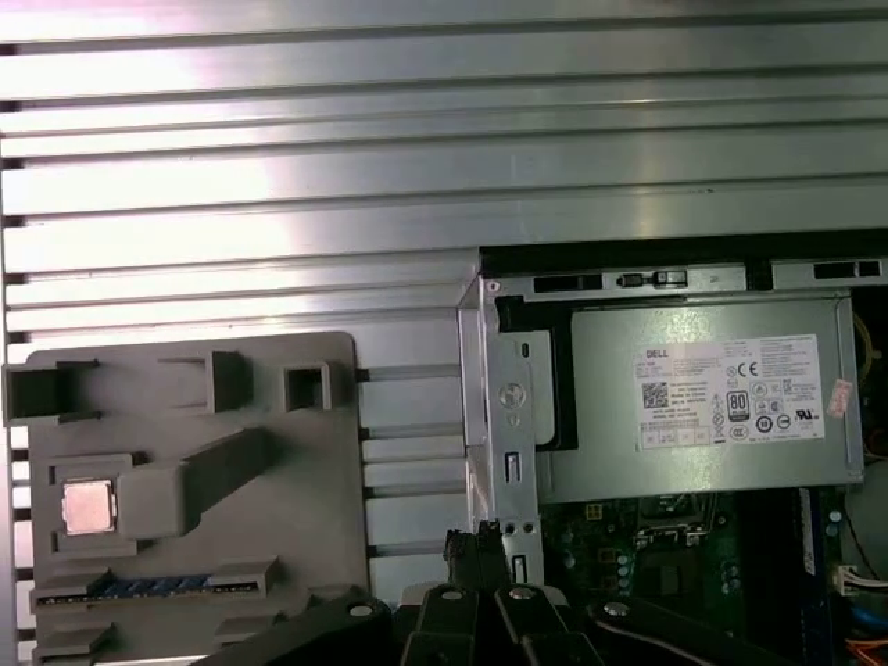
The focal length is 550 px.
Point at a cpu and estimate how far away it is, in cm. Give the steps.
Location: (88, 507)
Opposite edges: (87, 482), (90, 533)
Size in pixels = √((90 − 87)² + (533 − 482)²) = 51 px
Real size ≈ 3.3 cm
Distance = focal length × real size / size in pixels = 550 × 3.3 / 51 = 35.6 cm
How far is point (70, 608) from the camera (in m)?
0.34
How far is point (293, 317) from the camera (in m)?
0.38
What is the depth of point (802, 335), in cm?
22.3
